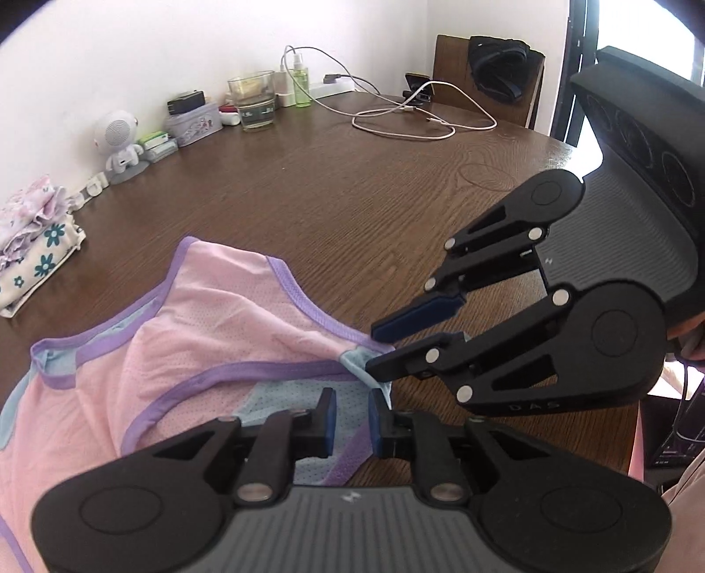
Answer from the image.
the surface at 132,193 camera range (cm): 39.2
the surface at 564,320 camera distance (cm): 10.7
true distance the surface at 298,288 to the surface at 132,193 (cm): 38.2
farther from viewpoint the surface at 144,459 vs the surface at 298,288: surface at 298,288
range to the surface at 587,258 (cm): 10.6
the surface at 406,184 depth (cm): 33.7
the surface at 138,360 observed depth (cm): 18.1
